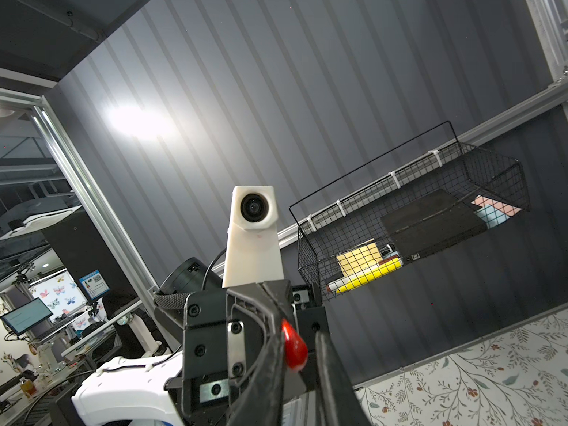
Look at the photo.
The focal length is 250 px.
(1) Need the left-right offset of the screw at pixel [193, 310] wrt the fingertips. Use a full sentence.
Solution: Measured sideways from the fingers, the position of the screw at pixel [193, 310] is 6.8 cm left.
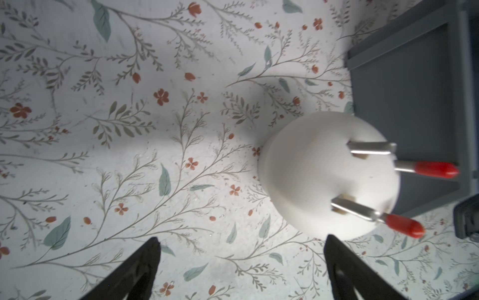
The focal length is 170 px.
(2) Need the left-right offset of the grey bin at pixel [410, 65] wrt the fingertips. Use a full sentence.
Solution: Measured sideways from the fingers, the position of the grey bin at pixel [410, 65] is 19.0 cm right.
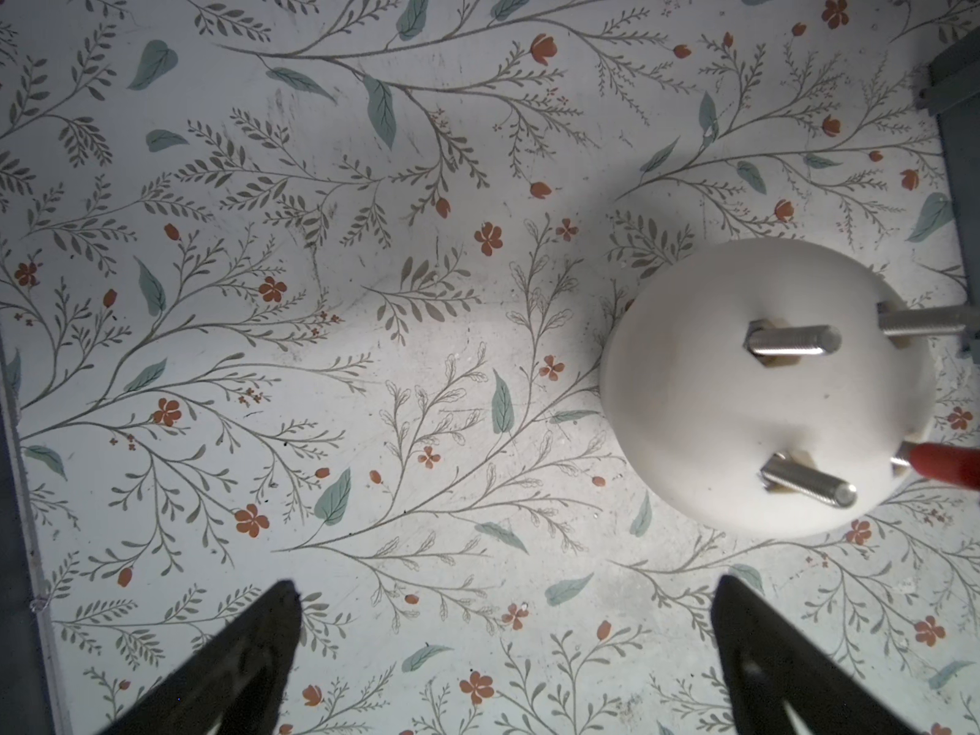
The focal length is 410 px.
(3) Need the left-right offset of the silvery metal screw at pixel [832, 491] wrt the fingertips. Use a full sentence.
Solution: Measured sideways from the fingers, the position of the silvery metal screw at pixel [832, 491] is 9.1 cm right.
